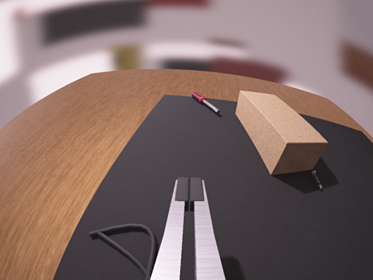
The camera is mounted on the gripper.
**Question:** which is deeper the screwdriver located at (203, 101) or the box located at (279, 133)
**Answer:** the screwdriver

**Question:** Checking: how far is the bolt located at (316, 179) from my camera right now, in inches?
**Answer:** 6.6 inches

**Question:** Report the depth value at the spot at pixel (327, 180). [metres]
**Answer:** 0.169 metres

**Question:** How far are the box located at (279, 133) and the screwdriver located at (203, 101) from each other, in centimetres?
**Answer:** 21.4 centimetres

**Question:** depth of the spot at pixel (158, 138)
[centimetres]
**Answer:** 24.7 centimetres

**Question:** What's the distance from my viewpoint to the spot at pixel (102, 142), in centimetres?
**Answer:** 139.9 centimetres

